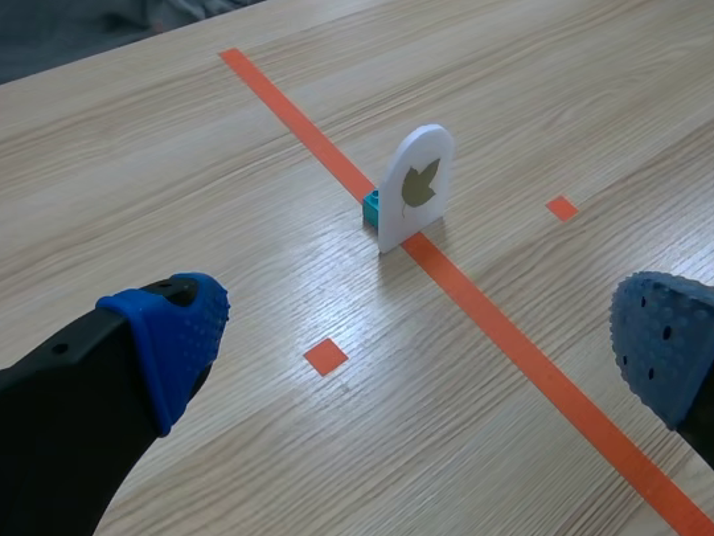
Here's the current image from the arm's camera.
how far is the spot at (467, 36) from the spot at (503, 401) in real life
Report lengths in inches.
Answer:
14.4 in.
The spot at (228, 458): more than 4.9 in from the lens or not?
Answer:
Yes.
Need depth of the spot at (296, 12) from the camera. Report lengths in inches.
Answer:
20.8 in.
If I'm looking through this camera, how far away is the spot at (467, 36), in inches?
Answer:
19.9 in.
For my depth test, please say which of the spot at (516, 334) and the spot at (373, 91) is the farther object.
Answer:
The spot at (373, 91).
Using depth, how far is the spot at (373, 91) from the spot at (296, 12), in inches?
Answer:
5.7 in.
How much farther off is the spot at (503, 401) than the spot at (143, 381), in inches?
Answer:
8.5 in.
